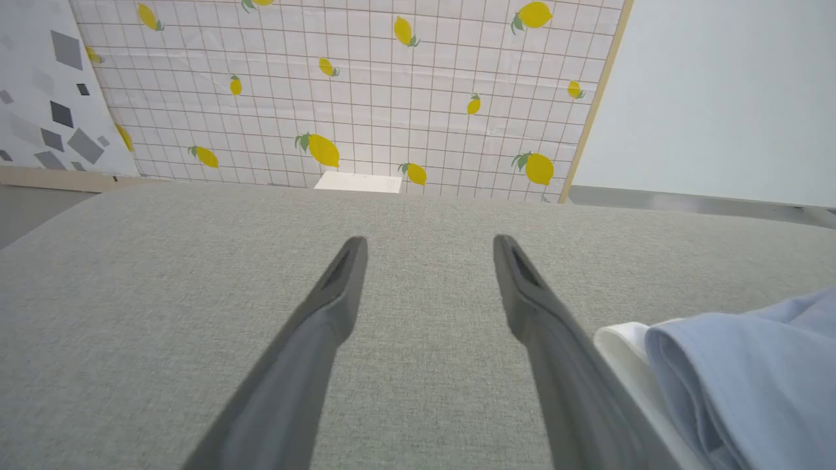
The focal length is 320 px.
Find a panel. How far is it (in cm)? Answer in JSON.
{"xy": [366, 98], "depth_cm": 78.7}
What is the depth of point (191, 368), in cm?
17.9
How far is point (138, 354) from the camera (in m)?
0.18
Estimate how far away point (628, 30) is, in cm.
83.1
